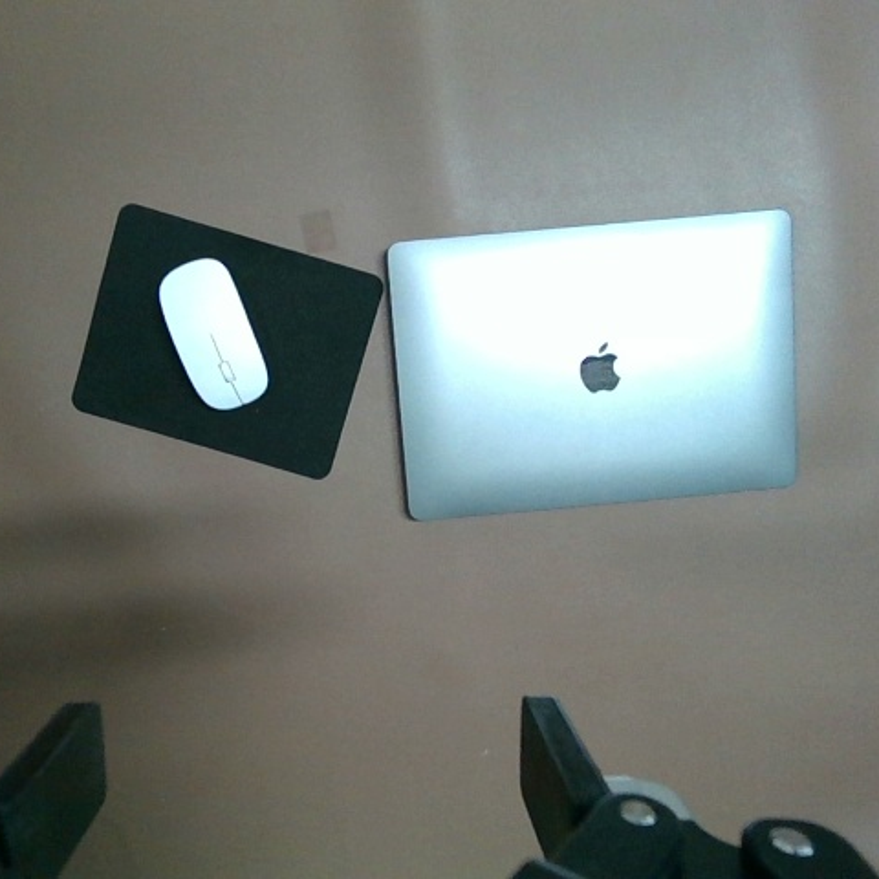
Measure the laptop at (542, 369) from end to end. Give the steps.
Real size ≈ 30.4 cm
Endpoints: (398, 382), (794, 348)
Size in pixels = sqrt((794 - 398)^2 + (382 - 348)^2) = 397 px
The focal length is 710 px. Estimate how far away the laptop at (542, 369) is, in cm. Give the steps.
Distance = focal length * real size / size in pixels = 710 * 30.4 / 397 = 54.4 cm
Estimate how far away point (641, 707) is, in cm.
57.3
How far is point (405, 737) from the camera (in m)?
0.57
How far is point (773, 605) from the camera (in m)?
0.56
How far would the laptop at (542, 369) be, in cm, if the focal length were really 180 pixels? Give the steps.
Distance = focal length * real size / size in pixels = 180 * 30.4 / 397 = 13.8 cm
